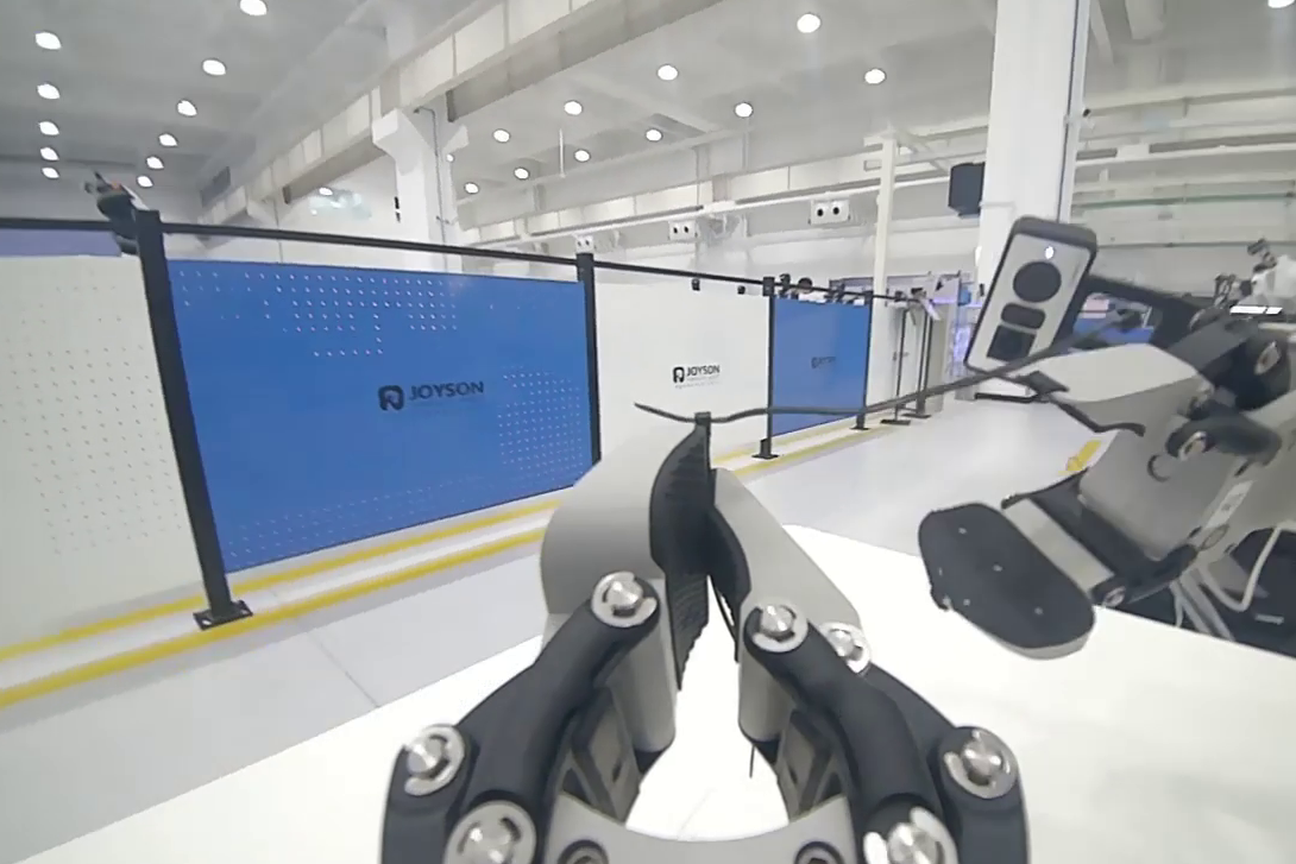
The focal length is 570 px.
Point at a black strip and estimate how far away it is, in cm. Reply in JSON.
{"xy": [150, 233], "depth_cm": 143.0}
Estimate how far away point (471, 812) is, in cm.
6.4
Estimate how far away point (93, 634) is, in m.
1.512
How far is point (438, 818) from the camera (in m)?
0.064
